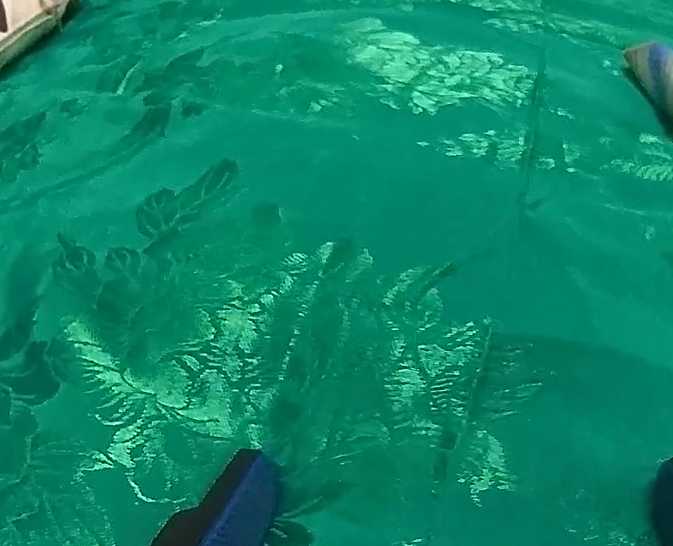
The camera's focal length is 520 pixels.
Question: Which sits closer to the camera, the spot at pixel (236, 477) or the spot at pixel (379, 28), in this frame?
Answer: The spot at pixel (236, 477).

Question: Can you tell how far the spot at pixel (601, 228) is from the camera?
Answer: ~15.5 cm.

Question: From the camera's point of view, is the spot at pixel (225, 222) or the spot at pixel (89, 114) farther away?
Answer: The spot at pixel (89, 114).

